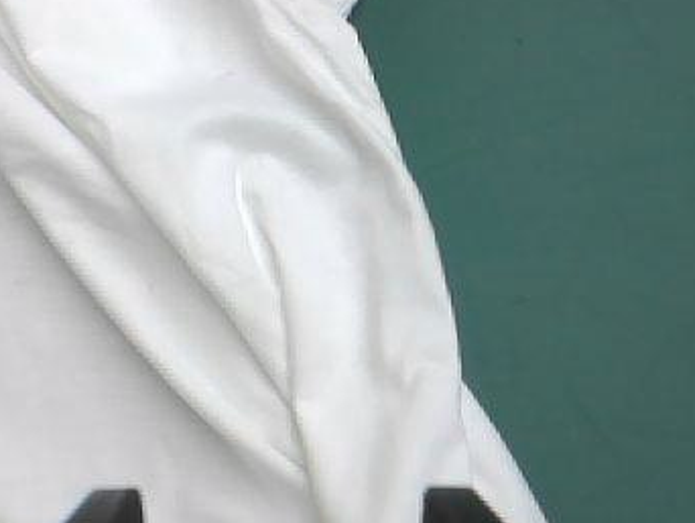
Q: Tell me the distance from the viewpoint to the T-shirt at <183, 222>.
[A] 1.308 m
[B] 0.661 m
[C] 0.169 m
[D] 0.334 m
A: [D]
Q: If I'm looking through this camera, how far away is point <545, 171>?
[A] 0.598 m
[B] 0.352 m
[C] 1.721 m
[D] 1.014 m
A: [B]
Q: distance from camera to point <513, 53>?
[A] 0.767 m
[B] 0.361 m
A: [B]
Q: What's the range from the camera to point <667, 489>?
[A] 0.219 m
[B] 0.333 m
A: [B]
